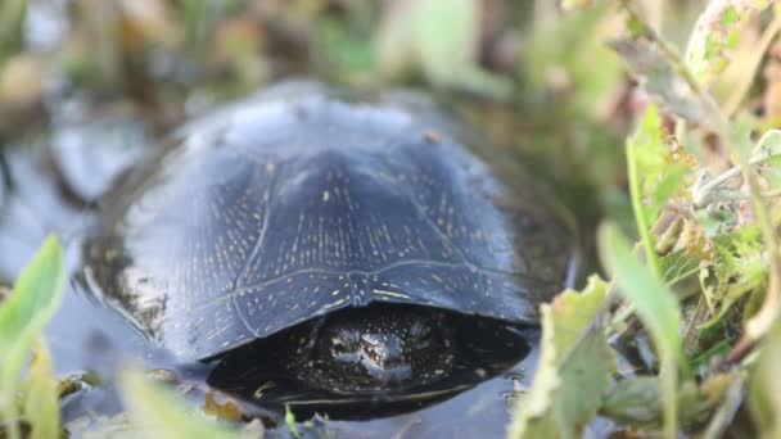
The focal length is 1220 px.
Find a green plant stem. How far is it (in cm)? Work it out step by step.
Position in the image: (641, 213)
Edges: (627, 143), (657, 277)
Apparent size = sqrt((657 - 627)^2 + (277 - 143)^2) = 137 px
Physical size: about 2.9 cm
Distance = focal length * physical size / apparent size = 1220 * 2.9 / 137 = 25.8 cm
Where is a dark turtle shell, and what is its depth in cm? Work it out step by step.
Position in the image: (320, 223)
Edges: (89, 239), (559, 216)
Apparent size = sqrt((559 - 89)^2 + (239 - 216)^2) = 471 px
Physical size: about 12.2 cm
Distance = focal length * physical size / apparent size = 1220 * 12.2 / 471 = 31.6 cm
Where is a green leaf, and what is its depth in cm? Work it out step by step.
Position in the image: (650, 404)
Edges: (603, 404), (725, 393)
Apparent size = sqrt((725 - 603)^2 + (404 - 393)^2) = 122 px
Physical size: about 2.4 cm
Distance = focal length * physical size / apparent size = 1220 * 2.4 / 122 = 24.0 cm
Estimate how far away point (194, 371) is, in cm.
29.7
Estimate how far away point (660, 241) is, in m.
0.263
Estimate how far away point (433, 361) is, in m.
0.299
